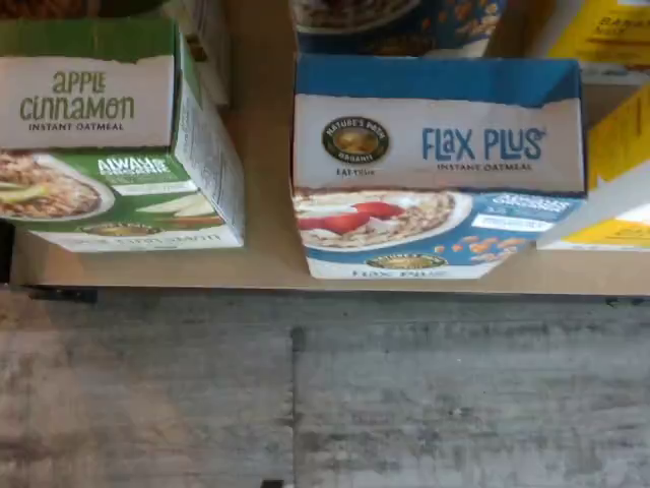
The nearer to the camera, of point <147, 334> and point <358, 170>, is point <358, 170>.
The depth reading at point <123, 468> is 51.2 cm.
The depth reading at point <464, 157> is 26.3 cm.
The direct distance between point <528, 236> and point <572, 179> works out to 6.0 cm.
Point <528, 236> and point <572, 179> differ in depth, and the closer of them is point <572, 179>.
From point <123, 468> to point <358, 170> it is 37.8 cm.
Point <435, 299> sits 52.5 cm from the camera.
